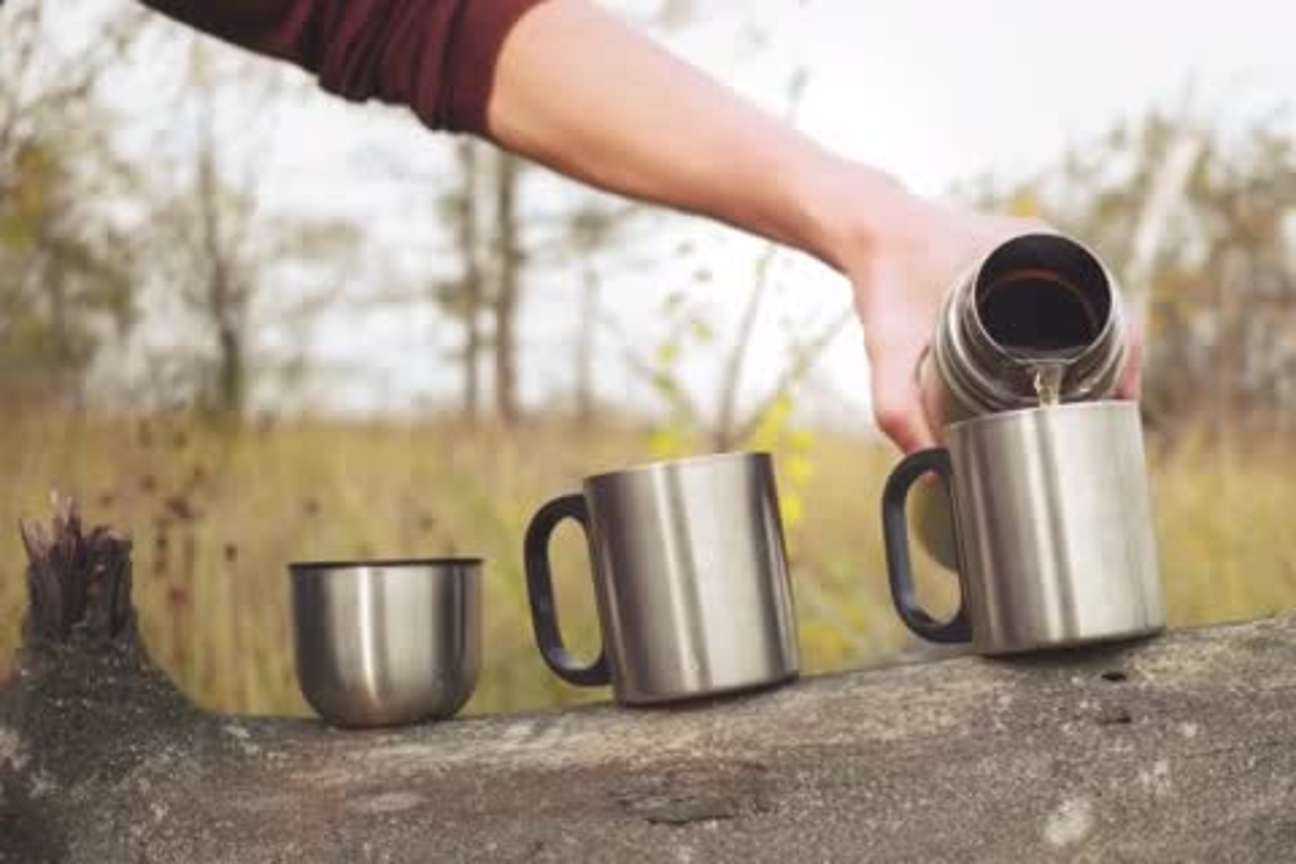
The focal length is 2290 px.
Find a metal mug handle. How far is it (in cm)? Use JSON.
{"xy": [905, 554], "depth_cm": 86.6}
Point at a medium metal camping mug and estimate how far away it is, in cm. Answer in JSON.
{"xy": [1038, 530], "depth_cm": 82.2}
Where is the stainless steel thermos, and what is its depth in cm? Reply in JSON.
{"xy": [1019, 346], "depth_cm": 89.8}
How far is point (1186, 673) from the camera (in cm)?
83.4
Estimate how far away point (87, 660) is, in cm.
93.0
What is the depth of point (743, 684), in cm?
86.8
